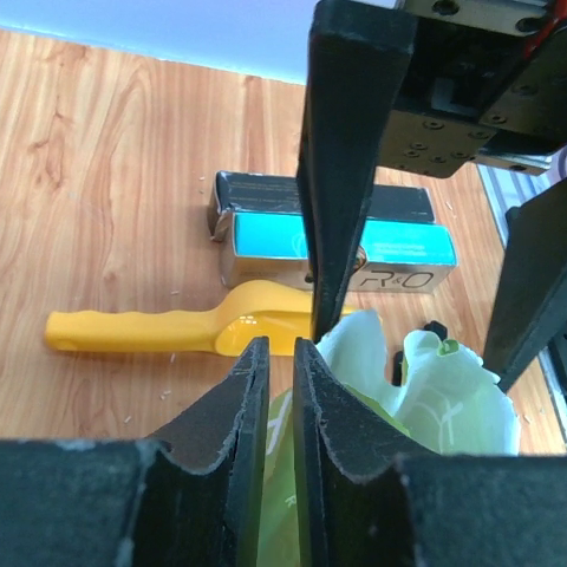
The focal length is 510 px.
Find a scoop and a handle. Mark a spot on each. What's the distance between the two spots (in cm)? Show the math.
Scoop: at (262, 310), depth ≈ 34.2 cm
Handle: at (89, 331), depth ≈ 33.5 cm
Gap across the image ≈ 11.5 cm
Depth gap = 34.2 - 33.5 = 0.7 cm
Distance = √(gap across the image² + depth gap²) = √(11.5² + 0.7²) = 11.5 cm
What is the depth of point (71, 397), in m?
0.336
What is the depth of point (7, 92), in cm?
44.7
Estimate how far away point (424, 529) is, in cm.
3.1
